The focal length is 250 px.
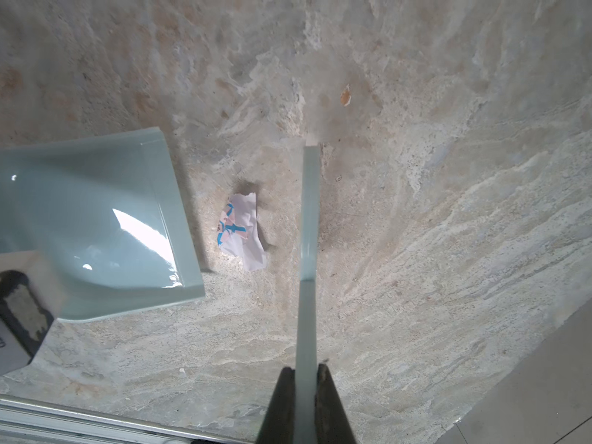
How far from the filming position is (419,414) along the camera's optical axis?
0.326 metres

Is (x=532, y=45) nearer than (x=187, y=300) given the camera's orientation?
Yes

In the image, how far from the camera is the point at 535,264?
24.5 centimetres

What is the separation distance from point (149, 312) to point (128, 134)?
0.154 metres

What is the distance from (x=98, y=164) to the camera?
0.188 metres

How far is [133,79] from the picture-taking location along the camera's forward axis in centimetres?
17.3

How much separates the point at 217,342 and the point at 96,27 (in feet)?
0.838

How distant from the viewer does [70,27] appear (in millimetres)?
162

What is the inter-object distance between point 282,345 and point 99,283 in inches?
7.25

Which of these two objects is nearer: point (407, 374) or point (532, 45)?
point (532, 45)

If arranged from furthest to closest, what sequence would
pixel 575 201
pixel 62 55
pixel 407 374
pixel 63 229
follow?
pixel 407 374 → pixel 575 201 → pixel 63 229 → pixel 62 55

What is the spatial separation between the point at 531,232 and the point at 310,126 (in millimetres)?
227

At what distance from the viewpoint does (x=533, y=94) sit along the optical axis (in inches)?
7.45

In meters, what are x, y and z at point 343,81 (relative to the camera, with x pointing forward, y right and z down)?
(0.180, 0.033, -0.091)

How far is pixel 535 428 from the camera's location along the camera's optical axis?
31.4 cm

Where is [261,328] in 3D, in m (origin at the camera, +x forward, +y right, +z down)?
(0.256, -0.037, 0.105)

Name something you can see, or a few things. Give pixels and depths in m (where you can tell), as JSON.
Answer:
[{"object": "pale blue hand brush", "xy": [309, 230]}, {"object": "white scribbled paper scrap", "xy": [241, 234], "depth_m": 0.217}]

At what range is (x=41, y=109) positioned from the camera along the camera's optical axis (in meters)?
0.176
